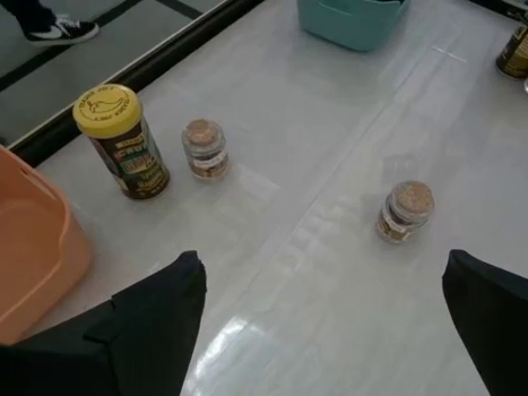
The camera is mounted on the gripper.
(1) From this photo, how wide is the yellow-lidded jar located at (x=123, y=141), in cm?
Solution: about 4.6 centimeters
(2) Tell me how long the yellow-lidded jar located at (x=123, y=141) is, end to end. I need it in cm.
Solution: about 11.3 centimeters
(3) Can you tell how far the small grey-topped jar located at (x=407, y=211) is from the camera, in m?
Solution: about 0.313 meters
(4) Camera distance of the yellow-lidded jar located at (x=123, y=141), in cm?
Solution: about 29.6 centimeters
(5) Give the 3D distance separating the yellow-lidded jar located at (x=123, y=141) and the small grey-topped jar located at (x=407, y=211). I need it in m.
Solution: about 0.243 meters
